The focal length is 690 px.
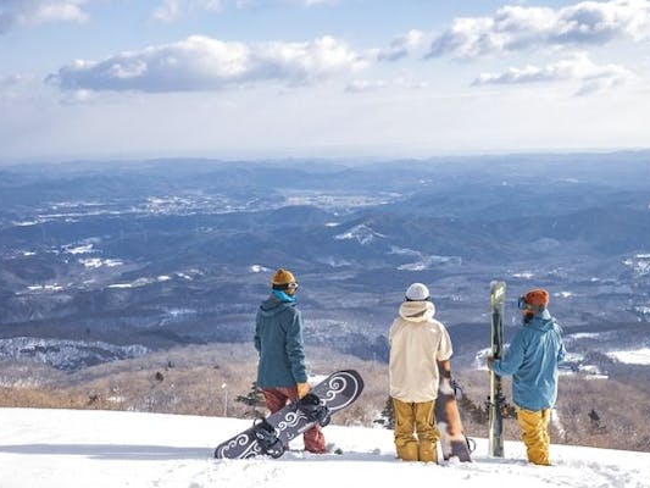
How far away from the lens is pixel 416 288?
856cm

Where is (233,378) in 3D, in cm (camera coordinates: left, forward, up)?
(1063, 8004, -1569)

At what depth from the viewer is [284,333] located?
9.29 m

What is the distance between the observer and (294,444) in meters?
10.4

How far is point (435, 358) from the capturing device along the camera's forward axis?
8.81m

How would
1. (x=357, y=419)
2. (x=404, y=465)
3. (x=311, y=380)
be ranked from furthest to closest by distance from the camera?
(x=311, y=380) → (x=357, y=419) → (x=404, y=465)

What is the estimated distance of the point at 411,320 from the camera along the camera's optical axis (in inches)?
337

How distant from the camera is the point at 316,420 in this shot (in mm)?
9347

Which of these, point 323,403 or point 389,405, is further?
point 389,405

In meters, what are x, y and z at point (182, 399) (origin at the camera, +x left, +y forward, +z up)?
(13.32, 64.41, -14.54)

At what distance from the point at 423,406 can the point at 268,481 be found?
2.52m

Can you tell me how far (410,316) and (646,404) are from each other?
7938 centimetres

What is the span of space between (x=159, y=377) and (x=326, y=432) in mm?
67495

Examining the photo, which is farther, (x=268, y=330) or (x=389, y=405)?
(x=389, y=405)

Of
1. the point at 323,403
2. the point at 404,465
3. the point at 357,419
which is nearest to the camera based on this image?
the point at 404,465

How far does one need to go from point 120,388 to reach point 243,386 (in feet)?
46.4

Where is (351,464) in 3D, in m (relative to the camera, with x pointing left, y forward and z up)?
(-0.31, 8.00, -2.57)

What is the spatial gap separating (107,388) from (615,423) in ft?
176

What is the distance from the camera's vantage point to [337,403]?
984 cm

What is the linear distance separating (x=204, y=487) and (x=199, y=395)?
201ft

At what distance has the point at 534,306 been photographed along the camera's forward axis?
9.02 meters

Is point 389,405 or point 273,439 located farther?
point 389,405

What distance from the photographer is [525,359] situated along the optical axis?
923 centimetres
